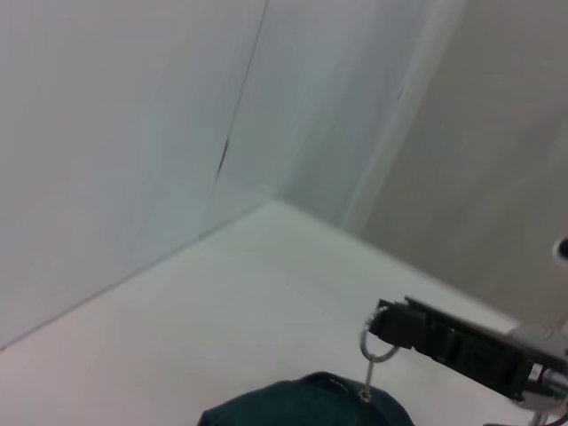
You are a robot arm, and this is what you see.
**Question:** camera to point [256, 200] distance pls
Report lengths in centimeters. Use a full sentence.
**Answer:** Point [256, 200] lies at roughly 79.3 cm from the camera.

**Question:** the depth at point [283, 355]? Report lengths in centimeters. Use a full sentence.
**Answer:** In camera coordinates, point [283, 355] has a depth of 56.5 cm.

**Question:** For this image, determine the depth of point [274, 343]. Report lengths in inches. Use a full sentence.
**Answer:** Relative to the camera, point [274, 343] sits at a depth of 22.7 in.

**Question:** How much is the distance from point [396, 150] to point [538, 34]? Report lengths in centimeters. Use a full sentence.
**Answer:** Between point [396, 150] and point [538, 34], the distance is 41.0 cm.

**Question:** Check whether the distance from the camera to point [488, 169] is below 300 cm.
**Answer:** yes

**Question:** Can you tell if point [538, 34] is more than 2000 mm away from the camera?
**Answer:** no

